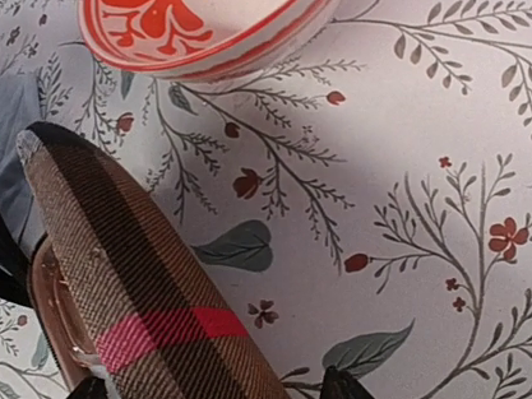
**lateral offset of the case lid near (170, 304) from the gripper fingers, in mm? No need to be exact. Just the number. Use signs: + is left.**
10

